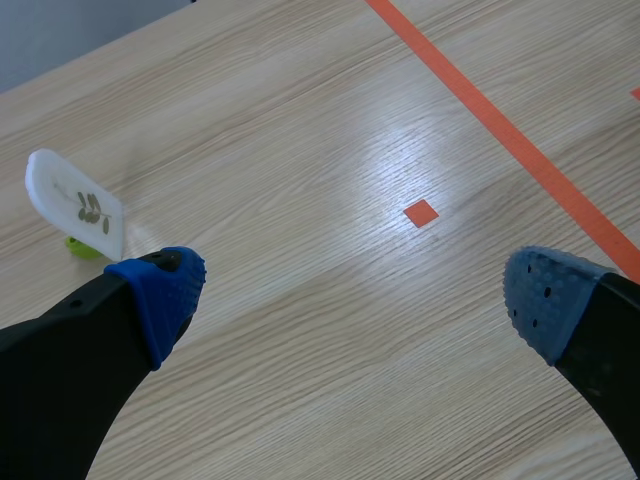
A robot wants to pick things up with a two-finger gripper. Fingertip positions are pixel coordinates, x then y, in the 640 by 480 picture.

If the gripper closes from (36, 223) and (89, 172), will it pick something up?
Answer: Yes

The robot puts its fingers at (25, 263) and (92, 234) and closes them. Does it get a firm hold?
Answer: No

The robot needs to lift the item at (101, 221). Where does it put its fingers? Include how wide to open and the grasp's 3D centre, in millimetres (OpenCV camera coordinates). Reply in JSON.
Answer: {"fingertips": [[36, 221], [89, 169]], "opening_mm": 54, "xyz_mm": [-197, -40, 295]}

